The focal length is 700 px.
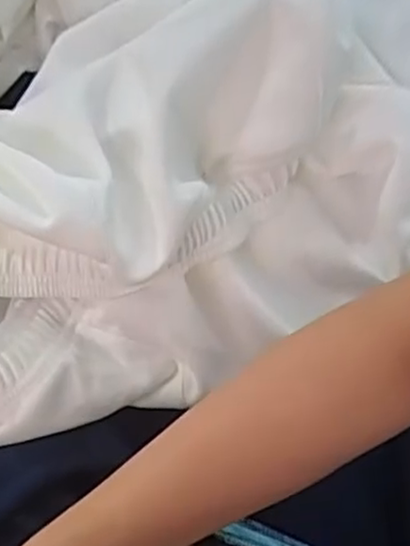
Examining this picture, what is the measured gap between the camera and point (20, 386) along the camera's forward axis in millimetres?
384

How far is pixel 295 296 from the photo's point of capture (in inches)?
17.23

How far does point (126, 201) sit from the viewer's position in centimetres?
38.5

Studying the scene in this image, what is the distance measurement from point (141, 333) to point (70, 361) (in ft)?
0.15

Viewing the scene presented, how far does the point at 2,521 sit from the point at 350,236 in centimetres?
26.8

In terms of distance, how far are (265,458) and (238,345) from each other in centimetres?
12.5

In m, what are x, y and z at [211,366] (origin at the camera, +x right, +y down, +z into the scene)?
(0.004, 0.056, 0.416)

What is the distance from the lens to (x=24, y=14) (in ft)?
1.72

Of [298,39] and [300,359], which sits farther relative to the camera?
[298,39]

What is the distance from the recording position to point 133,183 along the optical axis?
0.39 metres

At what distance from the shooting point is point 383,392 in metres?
0.33

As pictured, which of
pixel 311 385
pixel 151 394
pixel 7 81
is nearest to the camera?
pixel 311 385

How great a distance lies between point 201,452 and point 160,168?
0.17 meters

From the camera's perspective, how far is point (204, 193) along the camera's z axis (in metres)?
0.41

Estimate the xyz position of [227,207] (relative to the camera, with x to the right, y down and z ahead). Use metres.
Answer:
(0.012, -0.037, 0.432)

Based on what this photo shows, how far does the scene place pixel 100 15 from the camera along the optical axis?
47.7 cm

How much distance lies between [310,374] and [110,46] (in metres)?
0.25

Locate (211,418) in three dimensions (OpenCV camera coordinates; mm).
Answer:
(3, 66, 314)

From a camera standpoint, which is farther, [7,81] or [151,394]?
[7,81]

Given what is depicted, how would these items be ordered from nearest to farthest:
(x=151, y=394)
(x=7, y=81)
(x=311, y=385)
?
(x=311, y=385) < (x=151, y=394) < (x=7, y=81)

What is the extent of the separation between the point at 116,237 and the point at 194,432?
0.12 m

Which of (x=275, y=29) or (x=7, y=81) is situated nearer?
(x=275, y=29)

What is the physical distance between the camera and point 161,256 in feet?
1.27
